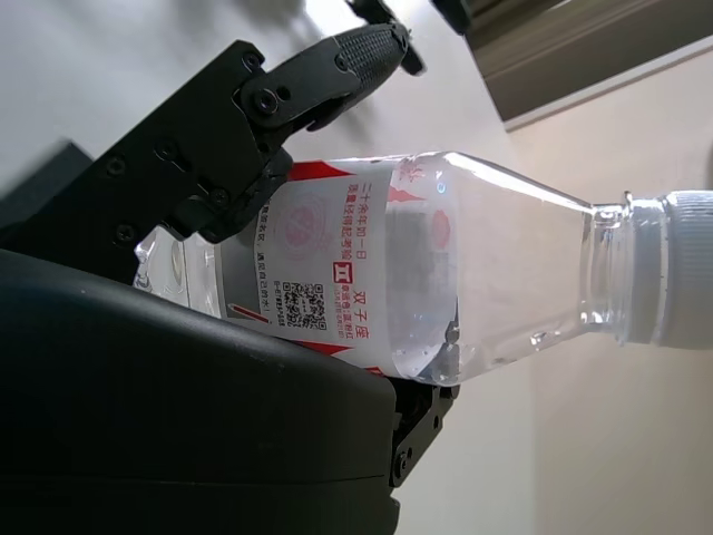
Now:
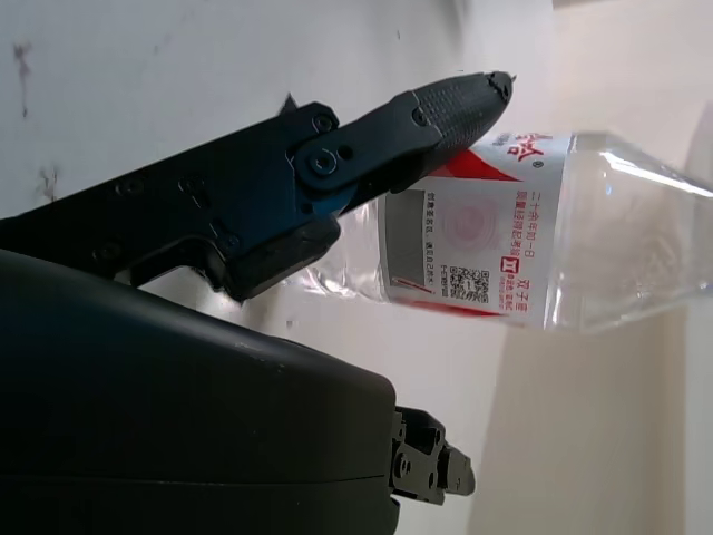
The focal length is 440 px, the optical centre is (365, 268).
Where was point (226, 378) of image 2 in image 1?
on the gripper
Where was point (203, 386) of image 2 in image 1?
on the gripper
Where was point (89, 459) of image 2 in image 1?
on the gripper
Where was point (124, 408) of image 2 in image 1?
on the gripper
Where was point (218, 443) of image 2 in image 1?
on the gripper
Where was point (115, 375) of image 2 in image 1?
on the gripper
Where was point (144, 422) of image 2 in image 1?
on the gripper
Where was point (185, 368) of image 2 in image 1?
on the gripper
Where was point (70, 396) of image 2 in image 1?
on the gripper
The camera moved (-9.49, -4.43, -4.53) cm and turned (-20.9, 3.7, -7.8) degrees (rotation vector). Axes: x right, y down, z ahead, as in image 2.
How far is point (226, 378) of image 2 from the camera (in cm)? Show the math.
Match in image 1: it moves with the camera, so can't triangulate
Estimated depth ≈ 6.0 cm
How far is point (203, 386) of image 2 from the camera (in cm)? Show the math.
Match in image 1: it moves with the camera, so can't triangulate
Estimated depth ≈ 5.8 cm
